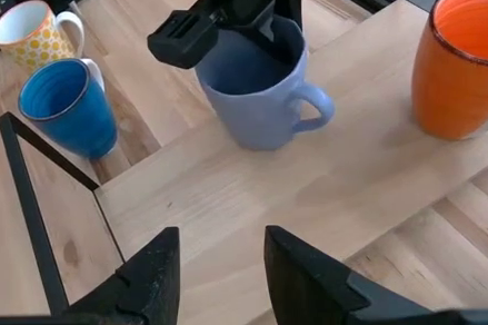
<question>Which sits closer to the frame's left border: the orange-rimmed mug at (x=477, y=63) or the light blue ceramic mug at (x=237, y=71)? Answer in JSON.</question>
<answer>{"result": "the light blue ceramic mug"}</answer>
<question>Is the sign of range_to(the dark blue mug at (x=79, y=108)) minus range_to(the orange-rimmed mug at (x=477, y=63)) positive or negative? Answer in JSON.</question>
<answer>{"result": "positive"}</answer>
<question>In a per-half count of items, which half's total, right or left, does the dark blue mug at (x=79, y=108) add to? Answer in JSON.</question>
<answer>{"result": "left"}</answer>
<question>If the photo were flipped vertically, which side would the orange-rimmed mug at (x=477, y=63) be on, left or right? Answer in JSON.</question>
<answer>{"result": "right"}</answer>
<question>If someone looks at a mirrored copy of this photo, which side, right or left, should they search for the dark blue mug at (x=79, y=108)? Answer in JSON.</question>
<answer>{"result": "right"}</answer>
